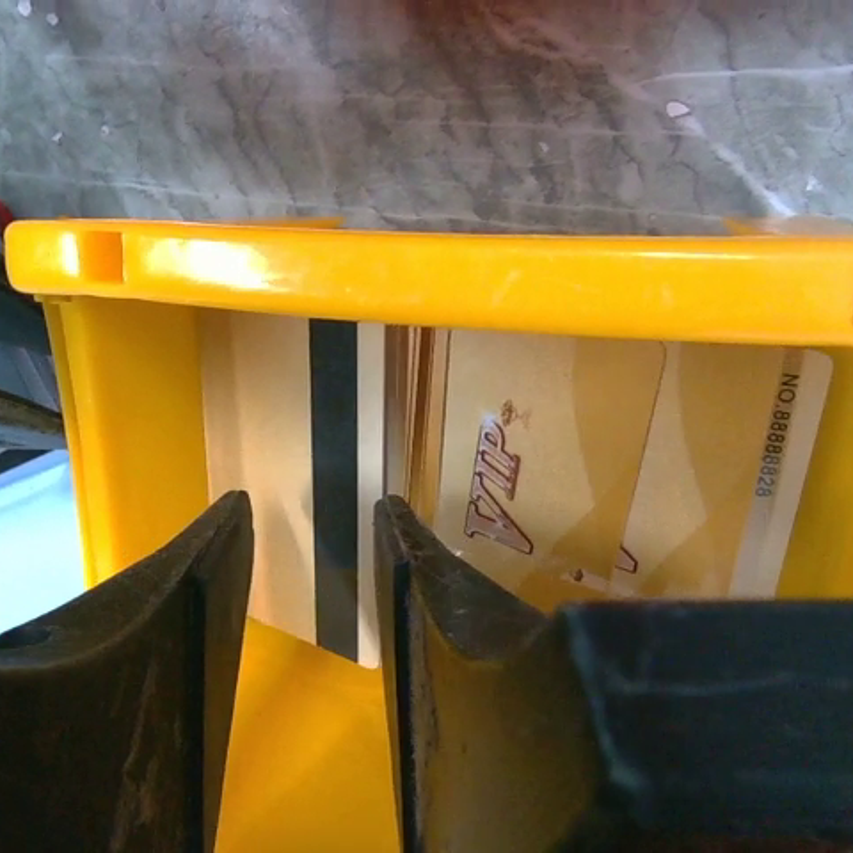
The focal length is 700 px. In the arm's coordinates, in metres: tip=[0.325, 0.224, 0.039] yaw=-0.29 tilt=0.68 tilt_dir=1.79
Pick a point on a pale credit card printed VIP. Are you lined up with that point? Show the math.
Pale credit card printed VIP: pixel (539, 461)
Going straight down, the gripper lands at: (342, 482)
Offset right in the image ≈ 0.043 m
Offset up in the image ≈ 0.012 m
Image right, in the arm's axes = (cos(yaw), sin(yaw)) = (cos(-0.29), sin(-0.29)) = (0.958, -0.286)
Image up, in the arm's axes = (-sin(yaw), cos(yaw)) = (0.286, 0.958)
Move = offset right × image right + offset up × image up = 0.043 × (0.958, -0.286) + 0.012 × (0.286, 0.958) = (0.045, -0.001) m
Goal = tip + move = (0.325, 0.224) + (0.045, -0.001) = (0.370, 0.223) m
Distance to move = √(0.045² + (-0.001)²) = 0.045 m
Lined up (within 0.02 m)? 0.045 ≥ 0.02, so no
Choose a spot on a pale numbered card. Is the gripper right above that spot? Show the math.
Pale numbered card: pixel (791, 482)
Going straight down, the gripper lands at: (342, 482)
Offset right in the image ≈ 0.087 m
Offset up in the image ≈ 0.014 m
Image right, in the arm's axes = (cos(yaw), sin(yaw)) = (cos(-0.29), sin(-0.29)) = (0.958, -0.286)
Image up, in the arm's axes = (-sin(yaw), cos(yaw)) = (0.286, 0.958)
Move = offset right × image right + offset up × image up = 0.087 × (0.958, -0.286) + 0.014 × (0.286, 0.958) = (0.087, -0.011) m
Goal = tip + move = (0.325, 0.224) + (0.087, -0.011) = (0.412, 0.213) m
Distance to move = √(0.087² + (-0.011)²) = 0.088 m
Lined up (within 0.02 m)? 0.088 ≥ 0.02, so no
